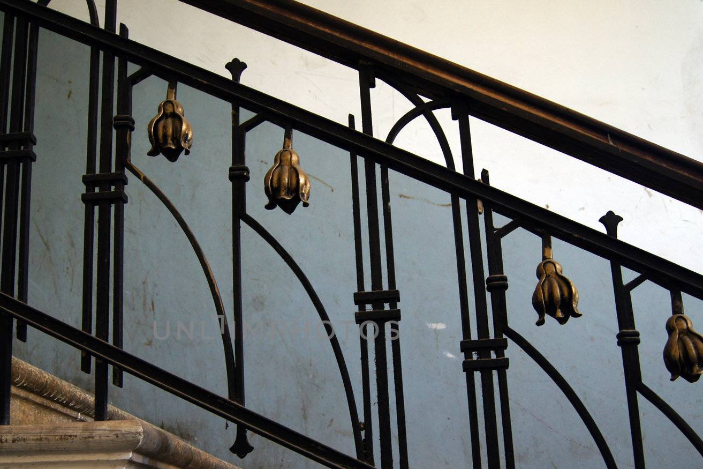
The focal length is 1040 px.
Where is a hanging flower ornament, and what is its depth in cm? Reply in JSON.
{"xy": [554, 289], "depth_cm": 165.4}
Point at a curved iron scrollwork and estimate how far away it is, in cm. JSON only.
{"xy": [598, 444], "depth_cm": 164.9}
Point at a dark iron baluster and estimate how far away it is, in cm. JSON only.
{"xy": [381, 353], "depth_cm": 165.4}
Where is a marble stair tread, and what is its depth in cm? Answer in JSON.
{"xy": [94, 441], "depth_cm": 154.5}
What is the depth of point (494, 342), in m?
1.647
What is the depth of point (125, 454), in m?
1.551
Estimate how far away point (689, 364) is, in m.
1.621
